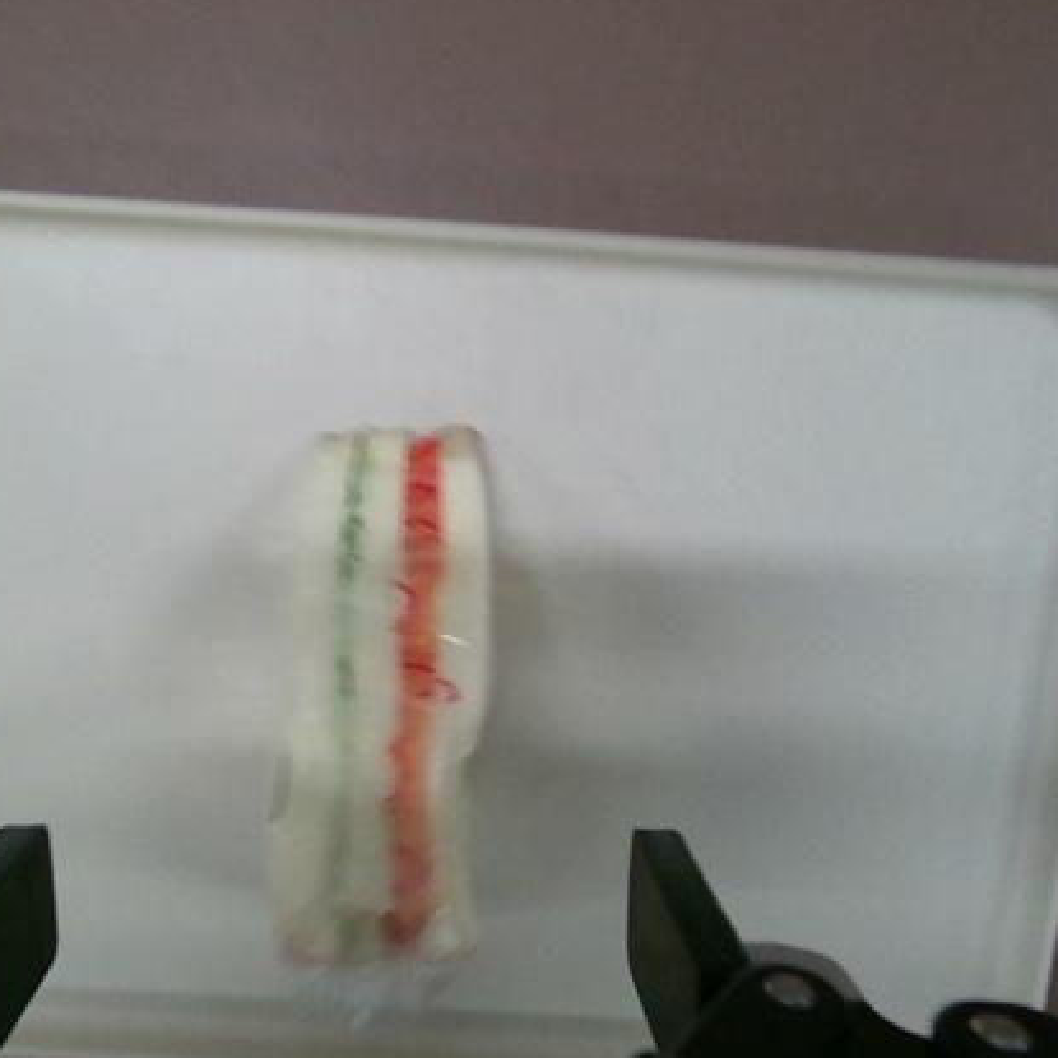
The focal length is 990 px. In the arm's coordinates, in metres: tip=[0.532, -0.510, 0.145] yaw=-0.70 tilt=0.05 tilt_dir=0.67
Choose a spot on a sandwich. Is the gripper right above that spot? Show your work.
Sandwich: pixel (378, 717)
Spot straight below the gripper: (372, 667)
Offset right in the image ≈ 0.002 m
Offset up in the image ≈ -0.013 m
Image right, in the arm's axes = (cos(yaw), sin(yaw)) = (cos(-0.70), sin(-0.70)) = (0.765, -0.644)
Image up, in the arm's axes = (-sin(yaw), cos(yaw)) = (0.644, 0.765)
Move = offset right × image right + offset up × image up = 0.002 × (0.765, -0.644) + (-0.013) × (0.644, 0.765) = (-0.007, -0.011) m
Target = tip + move = (0.532, -0.510) + (-0.007, -0.011) = (0.525, -0.521) m
Length of the move = √((-0.007)² + (-0.011)²) = 0.013 m
Lined up (within 0.02 m)? 0.013 < 0.02, so yes
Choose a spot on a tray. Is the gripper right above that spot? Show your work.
Tray: pixel (824, 411)
Spot straight below the gripper: (372, 667)
Offset right in the image ≈ 0.137 m
Offset up in the image ≈ 0.069 m
Image right, in the arm's axes = (cos(yaw), sin(yaw)) = (cos(-0.70), sin(-0.70)) = (0.765, -0.644)
Image up, in the arm's axes = (-sin(yaw), cos(yaw)) = (0.644, 0.765)
Move = offset right × image right + offset up × image up = 0.137 × (0.765, -0.644) + 0.069 × (0.644, 0.765) = (0.149, -0.035) m
Target = tip + move = (0.532, -0.510) + (0.149, -0.035) = (0.681, -0.545) m
Length of the move = √(0.149² + (-0.035)²) = 0.153 m
Lined up (within 0.02 m)? 0.153 ≥ 0.02, so no
